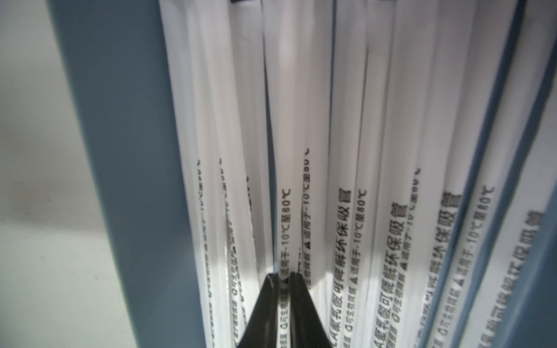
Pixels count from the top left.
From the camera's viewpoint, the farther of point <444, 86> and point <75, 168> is point <75, 168>.
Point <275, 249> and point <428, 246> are 7.2 centimetres apart.
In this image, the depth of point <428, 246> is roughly 9.0 centimetres.
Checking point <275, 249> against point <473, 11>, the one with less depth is point <473, 11>.
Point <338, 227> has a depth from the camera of 9.4 centimetres.
